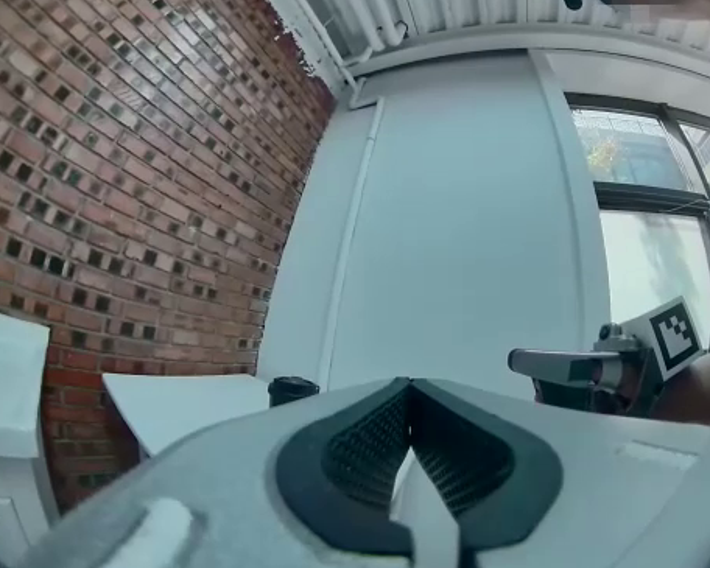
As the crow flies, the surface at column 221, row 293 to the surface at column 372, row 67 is 1.706 m.
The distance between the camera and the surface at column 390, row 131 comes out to 1.102 m.
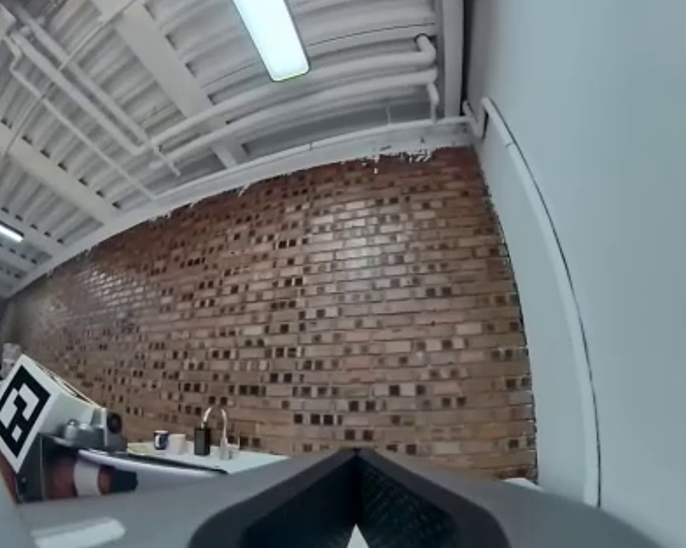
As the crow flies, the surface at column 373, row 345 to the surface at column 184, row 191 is 1.882 m.
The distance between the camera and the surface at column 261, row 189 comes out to 1.770 m.
